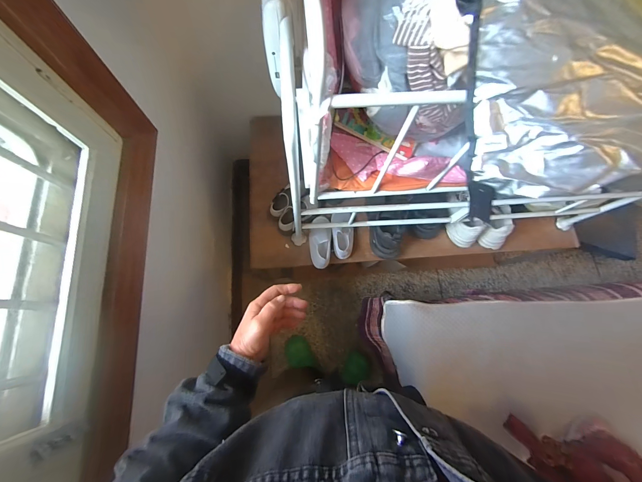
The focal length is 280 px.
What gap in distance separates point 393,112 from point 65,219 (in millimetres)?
580

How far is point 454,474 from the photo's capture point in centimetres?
17.6

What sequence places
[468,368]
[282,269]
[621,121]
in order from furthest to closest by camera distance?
[282,269] > [468,368] > [621,121]

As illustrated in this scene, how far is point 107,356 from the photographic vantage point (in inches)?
17.93

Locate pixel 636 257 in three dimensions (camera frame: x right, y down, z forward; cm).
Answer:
(183.7, 9.6, 160.5)

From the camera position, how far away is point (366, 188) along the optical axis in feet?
2.035

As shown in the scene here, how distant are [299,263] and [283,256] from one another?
0.217ft

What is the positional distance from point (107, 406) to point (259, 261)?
0.574m

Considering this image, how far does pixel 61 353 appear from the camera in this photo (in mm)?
400

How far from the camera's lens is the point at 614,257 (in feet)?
5.215

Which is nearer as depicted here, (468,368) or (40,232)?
(40,232)

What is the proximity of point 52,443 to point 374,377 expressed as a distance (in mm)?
1182

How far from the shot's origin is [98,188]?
0.479 metres

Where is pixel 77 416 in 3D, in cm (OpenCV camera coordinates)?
(-35.9, 25.8, 40.5)

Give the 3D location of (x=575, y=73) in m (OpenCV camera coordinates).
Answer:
(0.187, -0.123, 0.202)

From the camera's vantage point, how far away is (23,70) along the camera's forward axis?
0.363 meters

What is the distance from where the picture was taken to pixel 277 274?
141.3 centimetres

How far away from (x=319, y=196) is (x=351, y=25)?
0.319 m

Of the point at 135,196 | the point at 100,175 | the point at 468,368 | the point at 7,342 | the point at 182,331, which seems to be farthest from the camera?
the point at 182,331

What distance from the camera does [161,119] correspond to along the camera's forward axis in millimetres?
924

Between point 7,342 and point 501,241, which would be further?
point 501,241

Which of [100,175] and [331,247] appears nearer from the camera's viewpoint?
[100,175]

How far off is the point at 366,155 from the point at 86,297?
57.6 cm
